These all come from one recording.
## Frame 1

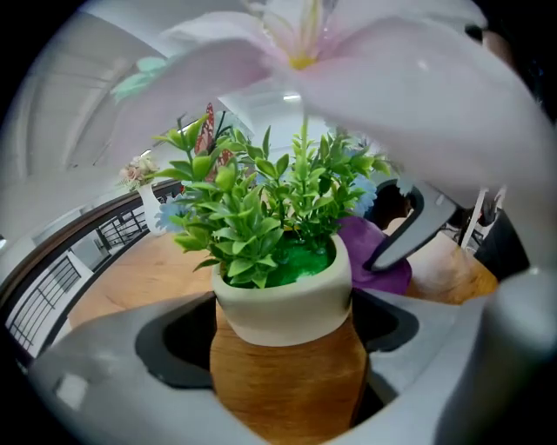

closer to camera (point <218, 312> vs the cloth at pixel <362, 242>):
the cloth at pixel <362, 242>
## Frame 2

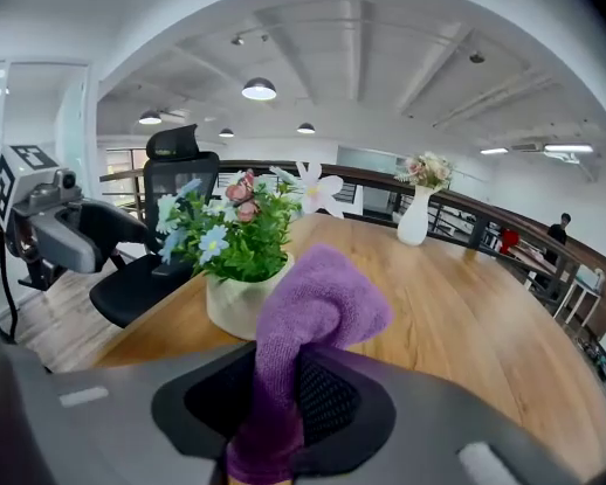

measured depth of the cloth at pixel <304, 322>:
92 mm
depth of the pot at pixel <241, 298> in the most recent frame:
168 mm
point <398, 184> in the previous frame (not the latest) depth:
104 mm
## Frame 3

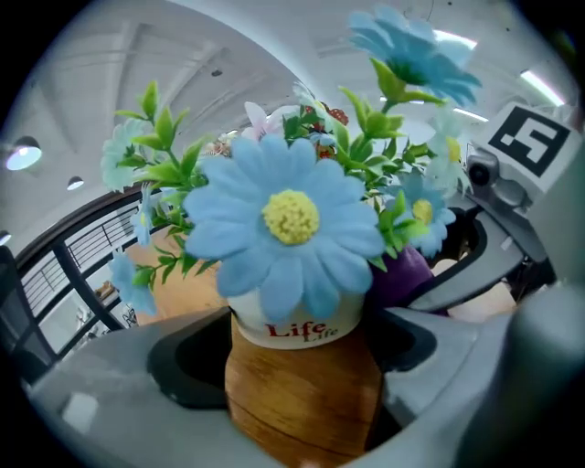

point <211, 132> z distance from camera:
4304 mm
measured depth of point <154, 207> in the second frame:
764 mm
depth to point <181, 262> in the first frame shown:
237 mm
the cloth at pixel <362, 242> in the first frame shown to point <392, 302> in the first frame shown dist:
56 mm
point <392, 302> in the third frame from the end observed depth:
68 mm
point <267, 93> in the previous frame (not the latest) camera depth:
2197 mm
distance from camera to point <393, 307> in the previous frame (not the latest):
276 mm
